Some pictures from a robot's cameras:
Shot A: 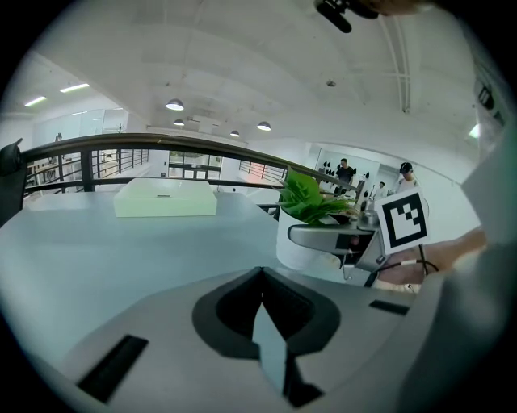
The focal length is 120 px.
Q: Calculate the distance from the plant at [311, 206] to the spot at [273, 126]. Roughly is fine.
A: Approx. 605cm
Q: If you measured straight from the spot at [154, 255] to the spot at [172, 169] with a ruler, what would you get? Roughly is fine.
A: Approx. 816cm
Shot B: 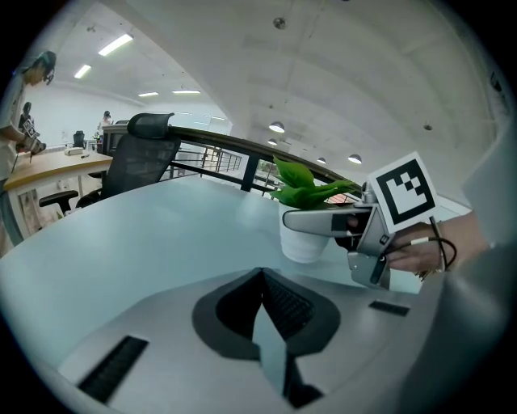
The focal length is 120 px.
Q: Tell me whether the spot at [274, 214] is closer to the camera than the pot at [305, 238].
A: No
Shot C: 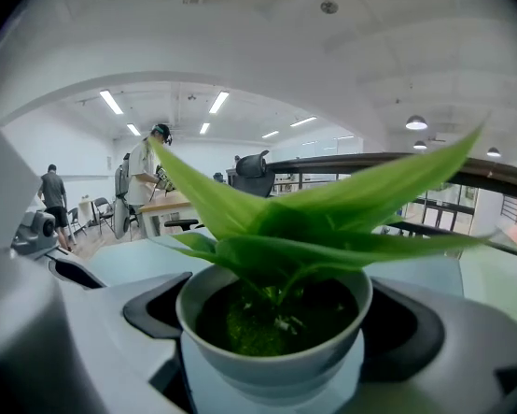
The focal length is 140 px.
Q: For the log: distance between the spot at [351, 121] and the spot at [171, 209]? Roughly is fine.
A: Approx. 420cm
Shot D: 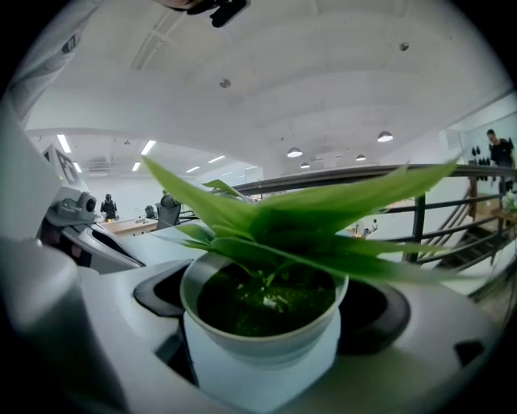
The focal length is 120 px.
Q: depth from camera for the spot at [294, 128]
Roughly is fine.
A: Approx. 432cm
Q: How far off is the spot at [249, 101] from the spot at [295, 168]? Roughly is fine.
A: Approx. 480cm
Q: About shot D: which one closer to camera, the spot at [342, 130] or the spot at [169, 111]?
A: The spot at [169, 111]
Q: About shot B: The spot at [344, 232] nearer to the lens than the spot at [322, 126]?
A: Yes
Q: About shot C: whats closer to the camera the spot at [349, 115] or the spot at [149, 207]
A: The spot at [149, 207]
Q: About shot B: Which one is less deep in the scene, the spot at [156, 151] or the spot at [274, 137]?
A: The spot at [156, 151]
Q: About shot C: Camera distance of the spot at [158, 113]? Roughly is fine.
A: Approx. 381cm
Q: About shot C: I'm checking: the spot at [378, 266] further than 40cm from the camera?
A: No
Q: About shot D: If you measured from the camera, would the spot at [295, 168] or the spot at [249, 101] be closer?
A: The spot at [249, 101]
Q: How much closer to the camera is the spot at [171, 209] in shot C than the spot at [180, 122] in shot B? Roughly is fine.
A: 320cm
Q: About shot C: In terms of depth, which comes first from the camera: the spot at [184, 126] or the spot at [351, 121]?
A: The spot at [351, 121]
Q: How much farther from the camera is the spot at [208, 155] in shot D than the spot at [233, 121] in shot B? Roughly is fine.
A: 144cm
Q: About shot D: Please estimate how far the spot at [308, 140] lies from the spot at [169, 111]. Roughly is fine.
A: Approx. 543cm
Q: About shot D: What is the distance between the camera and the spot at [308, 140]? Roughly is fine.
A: Approx. 521cm
